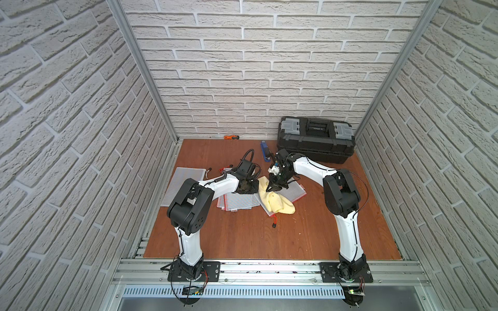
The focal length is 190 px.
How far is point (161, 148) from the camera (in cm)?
111.1
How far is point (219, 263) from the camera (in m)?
0.771
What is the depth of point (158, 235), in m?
0.851
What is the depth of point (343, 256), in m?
0.662
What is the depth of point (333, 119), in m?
1.154
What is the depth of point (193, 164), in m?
1.105
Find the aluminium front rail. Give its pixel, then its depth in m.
(245, 273), 0.766 m
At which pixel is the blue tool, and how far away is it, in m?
(267, 153), 1.081 m
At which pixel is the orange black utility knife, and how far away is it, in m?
(226, 136), 1.243 m
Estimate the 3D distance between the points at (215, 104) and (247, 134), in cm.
28.5
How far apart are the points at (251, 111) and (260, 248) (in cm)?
73.7
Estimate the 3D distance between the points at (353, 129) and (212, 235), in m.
1.043
